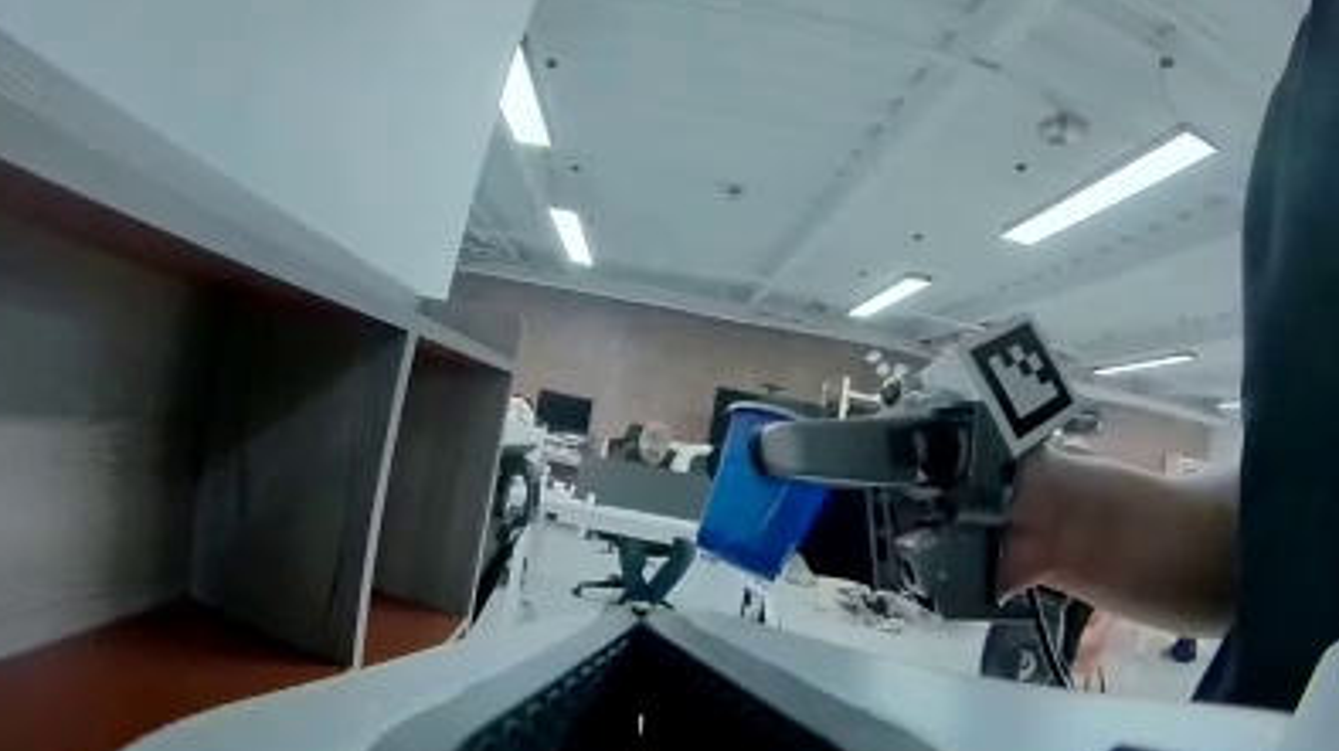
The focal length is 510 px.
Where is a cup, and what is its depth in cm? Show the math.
Pixel: (759, 508)
Edges: (711, 477), (823, 506)
Apparent span = sqrt((823 - 711)**2 + (506 - 477)**2) = 116 px
Physical span ~ 5.8 cm
Depth = focal length * physical span / apparent span = 510 * 5.8 / 116 = 25.5 cm
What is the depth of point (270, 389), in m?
0.275
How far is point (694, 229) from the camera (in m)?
4.143
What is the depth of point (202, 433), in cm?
27.1
